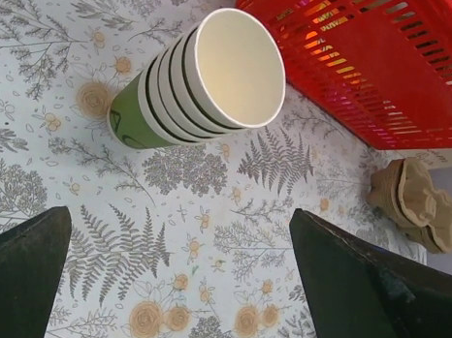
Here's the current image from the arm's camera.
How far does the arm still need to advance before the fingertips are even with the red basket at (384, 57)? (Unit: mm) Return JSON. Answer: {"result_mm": 309}
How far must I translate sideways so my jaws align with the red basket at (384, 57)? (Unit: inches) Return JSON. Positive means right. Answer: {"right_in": 9.3}
